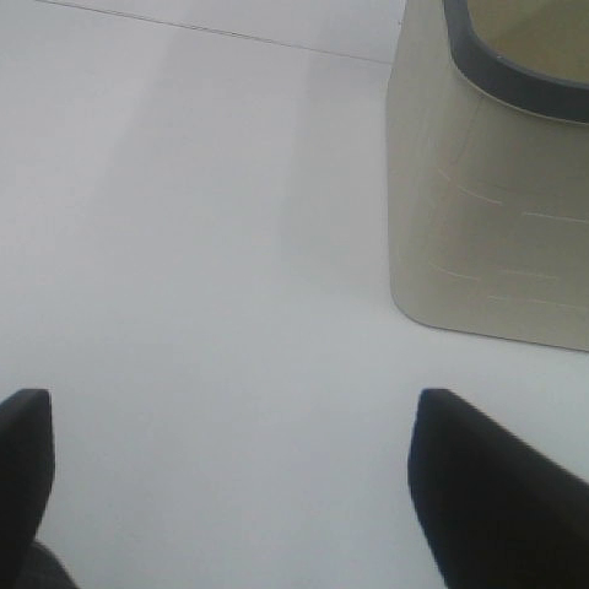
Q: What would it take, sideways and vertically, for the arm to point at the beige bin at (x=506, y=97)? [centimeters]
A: Right 14.0 cm, then up 4.4 cm.
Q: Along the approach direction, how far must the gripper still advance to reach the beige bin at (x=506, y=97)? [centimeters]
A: Approximately 21.3 cm.
